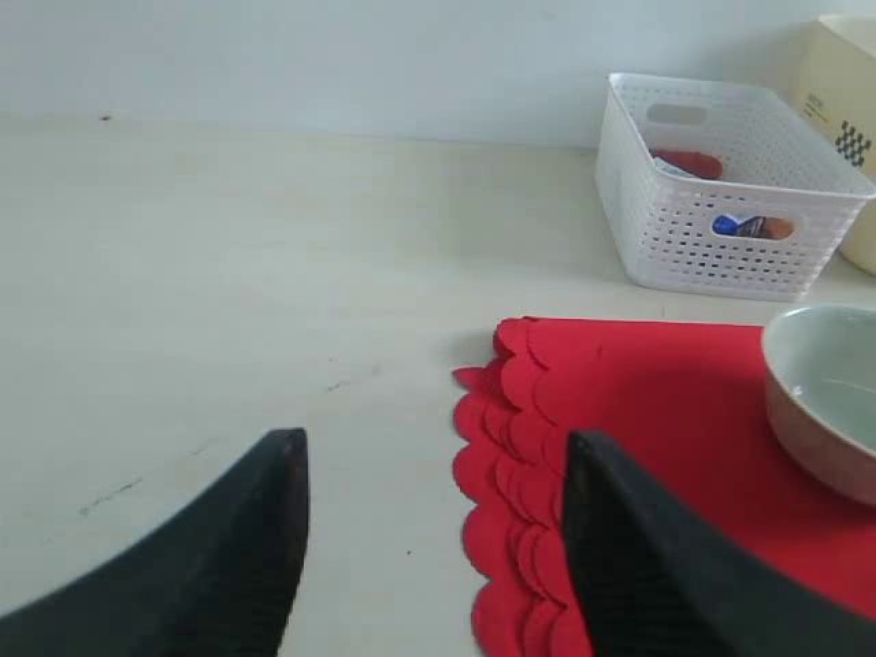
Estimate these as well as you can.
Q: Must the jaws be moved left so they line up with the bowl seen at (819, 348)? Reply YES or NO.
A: NO
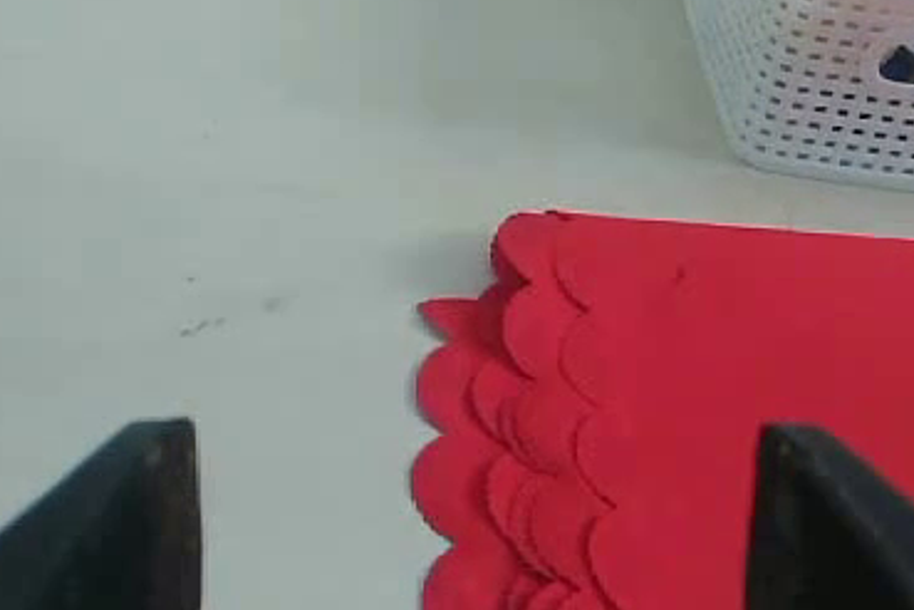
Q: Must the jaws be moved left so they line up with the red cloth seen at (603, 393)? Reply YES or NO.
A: NO
